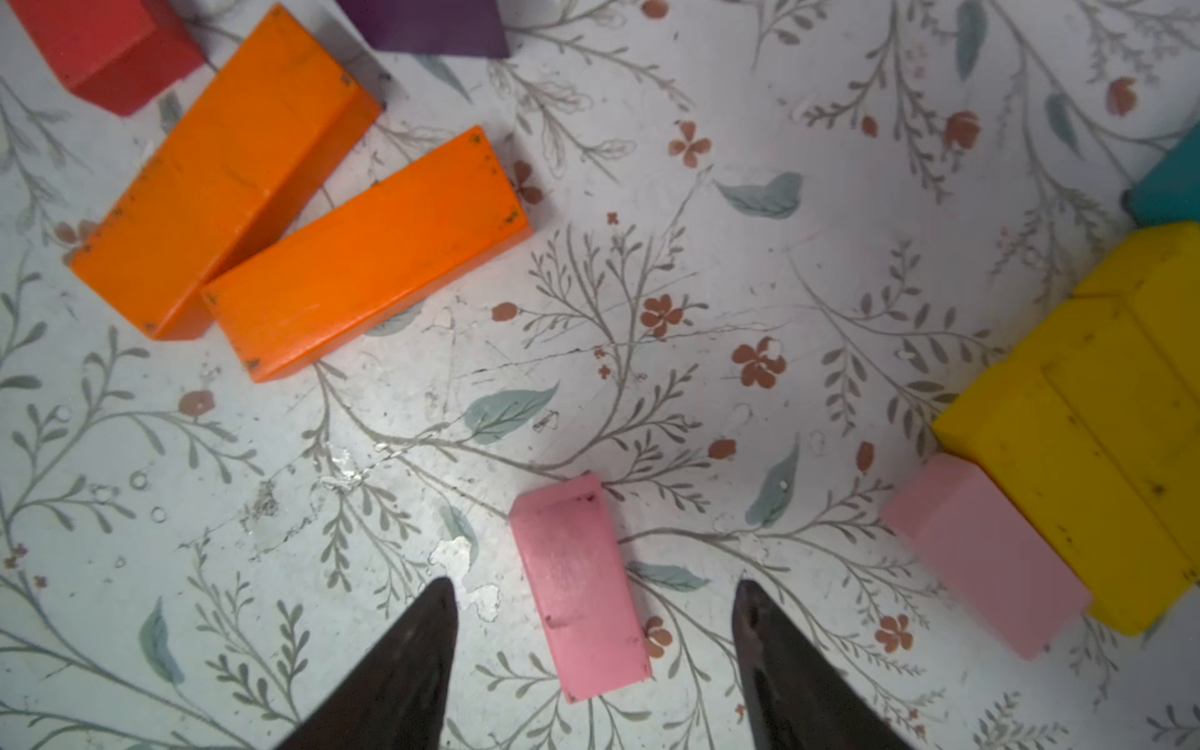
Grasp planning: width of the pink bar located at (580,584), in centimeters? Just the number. 2.9
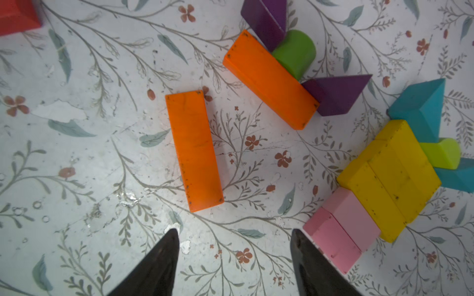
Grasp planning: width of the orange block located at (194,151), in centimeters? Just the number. 2.9
